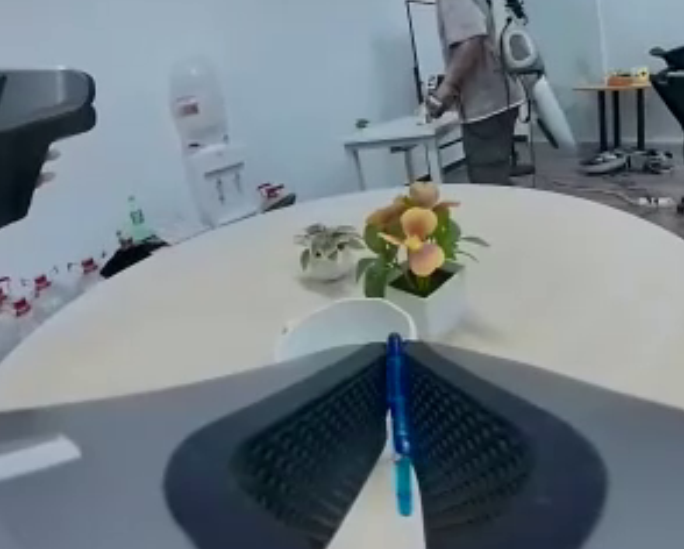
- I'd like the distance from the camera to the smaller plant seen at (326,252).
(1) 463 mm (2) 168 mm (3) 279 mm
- (1) 463 mm
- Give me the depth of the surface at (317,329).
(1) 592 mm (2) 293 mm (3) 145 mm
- (2) 293 mm
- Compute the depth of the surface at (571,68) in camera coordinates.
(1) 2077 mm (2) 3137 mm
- (2) 3137 mm
